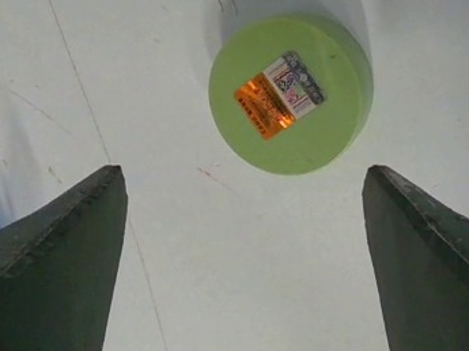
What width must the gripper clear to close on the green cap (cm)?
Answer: 5.0cm
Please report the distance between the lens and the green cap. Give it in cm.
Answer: 17.5cm
